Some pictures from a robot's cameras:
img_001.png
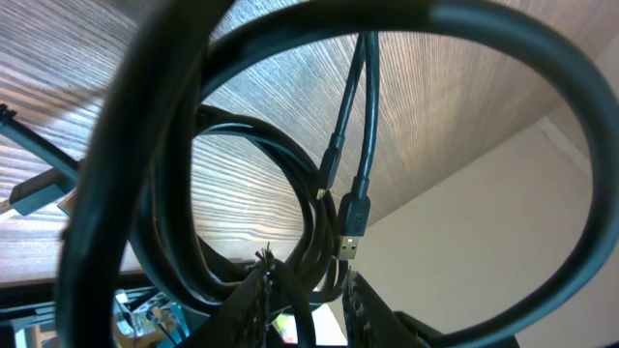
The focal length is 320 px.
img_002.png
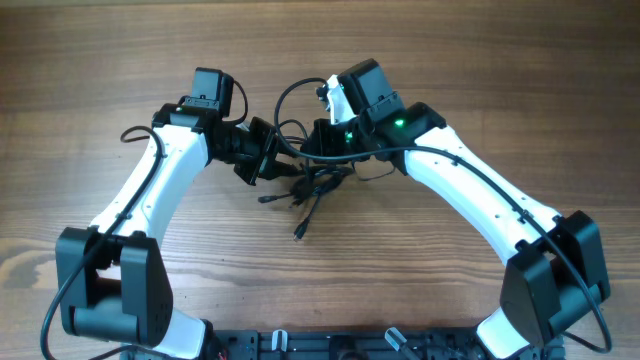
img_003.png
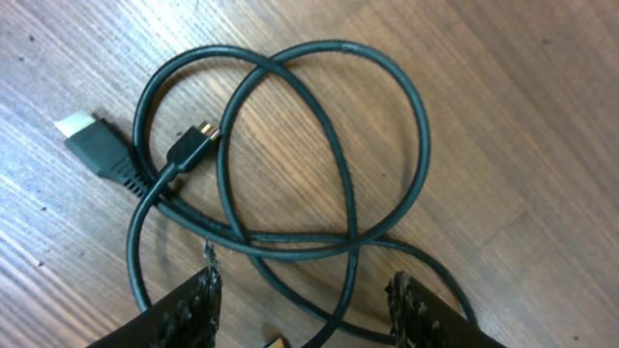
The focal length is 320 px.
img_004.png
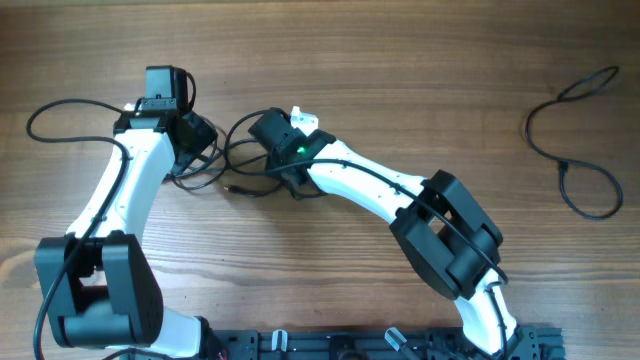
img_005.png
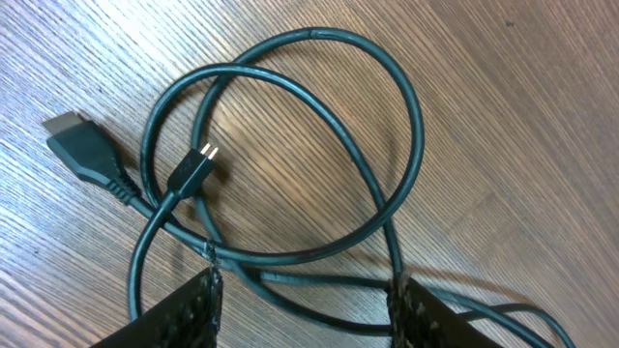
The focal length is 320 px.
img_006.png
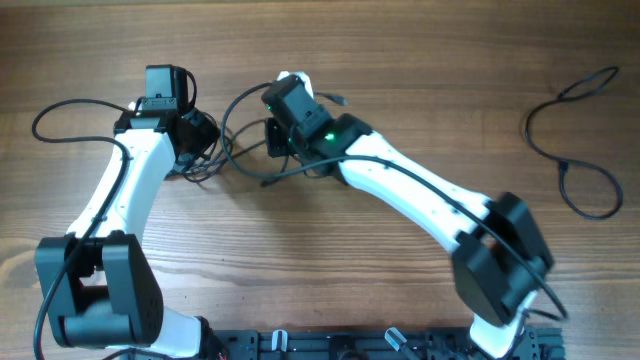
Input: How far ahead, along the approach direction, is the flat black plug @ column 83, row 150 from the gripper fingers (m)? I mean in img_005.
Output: 0.060 m.
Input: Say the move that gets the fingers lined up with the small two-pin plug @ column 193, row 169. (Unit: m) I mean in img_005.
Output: Left by 0.051 m, up by 0.013 m.
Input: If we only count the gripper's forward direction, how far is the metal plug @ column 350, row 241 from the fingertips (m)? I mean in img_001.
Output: 0.058 m.
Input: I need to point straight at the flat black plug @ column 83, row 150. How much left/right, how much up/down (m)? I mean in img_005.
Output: Left by 0.102 m, up by 0.020 m.
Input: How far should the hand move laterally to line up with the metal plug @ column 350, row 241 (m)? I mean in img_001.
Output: Right by 0.021 m.
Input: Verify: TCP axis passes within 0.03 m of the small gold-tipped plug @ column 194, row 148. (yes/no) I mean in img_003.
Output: No.
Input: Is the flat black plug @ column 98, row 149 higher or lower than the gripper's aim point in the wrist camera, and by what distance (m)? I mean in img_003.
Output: Up by 0.019 m.
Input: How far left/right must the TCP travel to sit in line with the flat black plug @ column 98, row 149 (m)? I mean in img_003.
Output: Left by 0.098 m.
